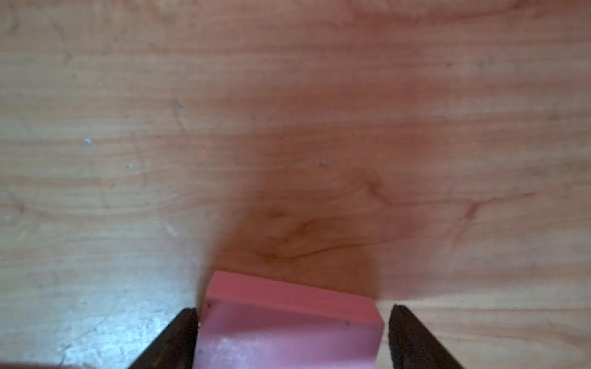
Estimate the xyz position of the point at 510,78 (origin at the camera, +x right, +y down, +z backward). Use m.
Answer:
(0.079, -0.036, -0.097)

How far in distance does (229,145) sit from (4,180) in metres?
0.076

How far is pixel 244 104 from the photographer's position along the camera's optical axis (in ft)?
0.297

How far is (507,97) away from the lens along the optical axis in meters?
0.098

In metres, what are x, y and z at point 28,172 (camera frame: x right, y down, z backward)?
(-0.090, -0.004, -0.090)

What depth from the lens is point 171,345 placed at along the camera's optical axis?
0.260 ft

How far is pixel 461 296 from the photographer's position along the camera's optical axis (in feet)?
0.366

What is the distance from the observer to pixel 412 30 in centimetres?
9.1

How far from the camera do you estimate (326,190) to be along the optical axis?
9.8cm

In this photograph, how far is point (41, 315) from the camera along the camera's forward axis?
10.1 centimetres

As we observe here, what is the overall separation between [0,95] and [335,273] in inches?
4.97

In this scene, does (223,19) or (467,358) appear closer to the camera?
(223,19)

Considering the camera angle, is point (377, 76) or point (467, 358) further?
point (467, 358)

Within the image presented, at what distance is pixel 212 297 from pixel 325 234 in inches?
1.70

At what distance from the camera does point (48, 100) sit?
3.40 inches

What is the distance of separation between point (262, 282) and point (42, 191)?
8.0 cm
